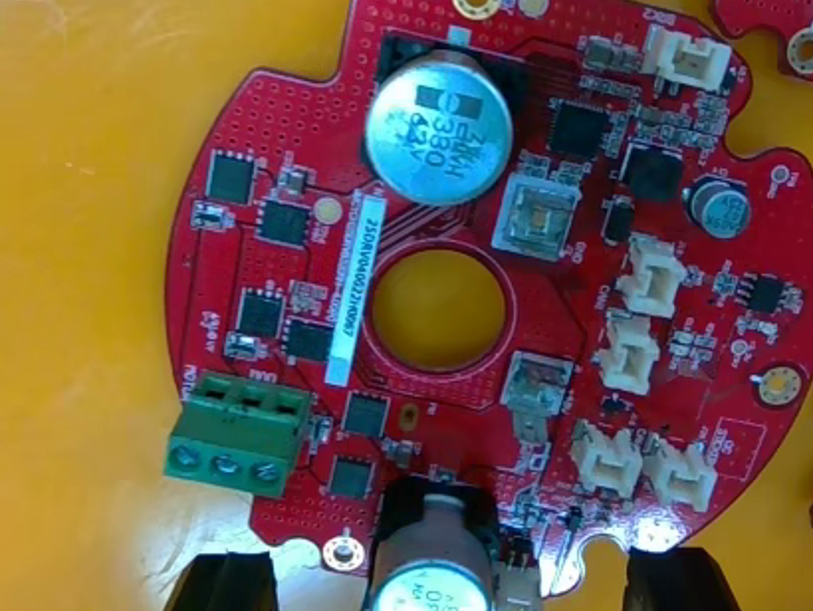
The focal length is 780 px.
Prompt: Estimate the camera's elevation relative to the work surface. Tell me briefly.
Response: The camera is 4.1 inches above the work surface.

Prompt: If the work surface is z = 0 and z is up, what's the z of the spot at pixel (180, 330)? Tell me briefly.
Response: Measured up from the work surface, the spot at pixel (180, 330) is at 0.0 inches.

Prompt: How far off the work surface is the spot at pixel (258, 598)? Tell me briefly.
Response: Relative to the work surface, the height of the spot at pixel (258, 598) is 1.0 inches.

